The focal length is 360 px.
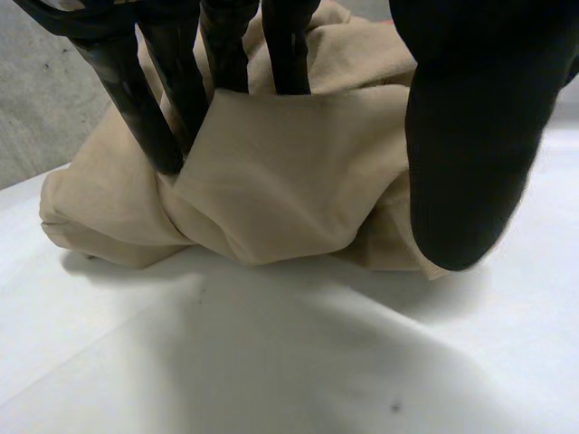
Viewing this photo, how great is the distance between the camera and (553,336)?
199 mm

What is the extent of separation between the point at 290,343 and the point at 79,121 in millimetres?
598

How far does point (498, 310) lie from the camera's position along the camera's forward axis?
0.218 meters

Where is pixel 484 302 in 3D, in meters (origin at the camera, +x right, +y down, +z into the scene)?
(0.124, 0.053, 0.225)

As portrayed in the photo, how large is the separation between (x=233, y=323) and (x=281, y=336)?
37mm

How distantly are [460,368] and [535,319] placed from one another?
5.9 cm

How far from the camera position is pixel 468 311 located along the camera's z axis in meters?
0.221

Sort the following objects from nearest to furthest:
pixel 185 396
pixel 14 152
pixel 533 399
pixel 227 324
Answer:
1. pixel 533 399
2. pixel 185 396
3. pixel 227 324
4. pixel 14 152

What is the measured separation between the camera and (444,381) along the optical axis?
0.617 feet

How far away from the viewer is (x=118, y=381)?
0.719 ft

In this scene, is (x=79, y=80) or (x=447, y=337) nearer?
(x=447, y=337)

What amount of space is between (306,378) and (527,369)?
0.118 m

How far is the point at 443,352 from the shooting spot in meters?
0.202

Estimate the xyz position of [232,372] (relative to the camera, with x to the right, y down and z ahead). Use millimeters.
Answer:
(-35, 92, 213)

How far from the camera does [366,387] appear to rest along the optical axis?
0.631 ft

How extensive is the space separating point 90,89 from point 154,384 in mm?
588

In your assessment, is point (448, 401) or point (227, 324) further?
point (227, 324)

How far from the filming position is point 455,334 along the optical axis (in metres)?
0.210

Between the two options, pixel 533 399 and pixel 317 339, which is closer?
pixel 533 399

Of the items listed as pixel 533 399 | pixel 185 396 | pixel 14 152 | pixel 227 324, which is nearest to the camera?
pixel 533 399

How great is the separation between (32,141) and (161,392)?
0.562 metres

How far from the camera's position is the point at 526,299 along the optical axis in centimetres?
22.1

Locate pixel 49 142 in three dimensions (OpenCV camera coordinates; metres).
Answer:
(-0.409, -0.132, 0.598)
